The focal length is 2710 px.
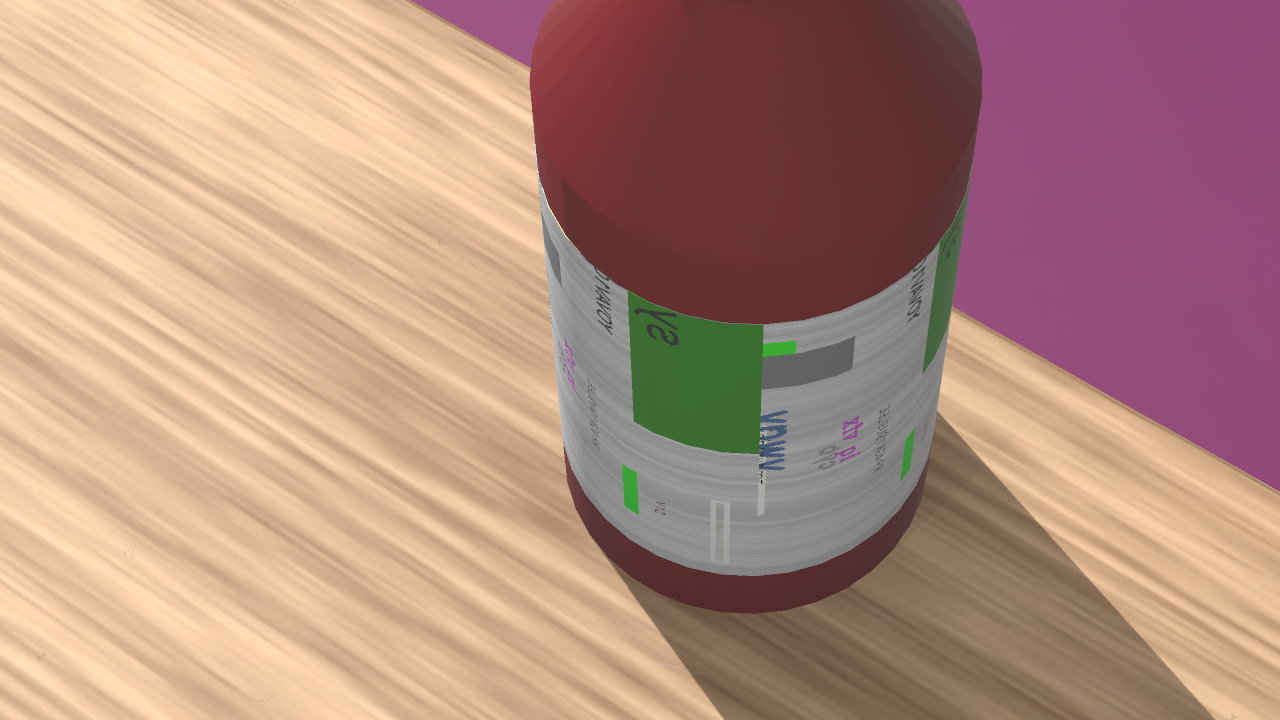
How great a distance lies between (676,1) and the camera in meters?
0.364

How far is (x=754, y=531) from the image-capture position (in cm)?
44.7

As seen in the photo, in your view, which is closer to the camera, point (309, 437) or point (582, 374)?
point (582, 374)

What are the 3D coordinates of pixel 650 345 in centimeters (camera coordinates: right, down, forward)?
(0.2, -0.2, 40.4)

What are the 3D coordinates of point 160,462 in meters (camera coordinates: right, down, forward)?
(-0.087, 0.019, 0.492)

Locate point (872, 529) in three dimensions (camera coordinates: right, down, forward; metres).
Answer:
(0.040, 0.029, 0.462)

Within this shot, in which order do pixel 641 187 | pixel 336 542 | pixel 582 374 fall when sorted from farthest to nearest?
pixel 336 542 > pixel 582 374 > pixel 641 187

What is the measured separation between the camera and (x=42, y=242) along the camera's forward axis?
0.517 m

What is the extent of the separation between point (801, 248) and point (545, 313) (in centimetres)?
13.6

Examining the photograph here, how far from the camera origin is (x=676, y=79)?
36.8 centimetres

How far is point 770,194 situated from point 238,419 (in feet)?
0.516

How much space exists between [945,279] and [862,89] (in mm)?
52

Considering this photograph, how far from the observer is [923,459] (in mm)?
466

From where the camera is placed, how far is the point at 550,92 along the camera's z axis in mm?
388

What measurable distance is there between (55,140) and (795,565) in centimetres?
17.5

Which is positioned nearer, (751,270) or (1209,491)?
(751,270)

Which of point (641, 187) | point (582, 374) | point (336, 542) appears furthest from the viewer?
point (336, 542)

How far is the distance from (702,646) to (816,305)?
10.1 cm

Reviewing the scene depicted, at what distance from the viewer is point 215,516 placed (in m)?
0.486

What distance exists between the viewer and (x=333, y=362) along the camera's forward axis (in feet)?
1.647

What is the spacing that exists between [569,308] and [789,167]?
0.195 feet

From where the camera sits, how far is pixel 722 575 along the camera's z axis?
1.515 ft

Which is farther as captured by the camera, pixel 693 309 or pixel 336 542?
pixel 336 542
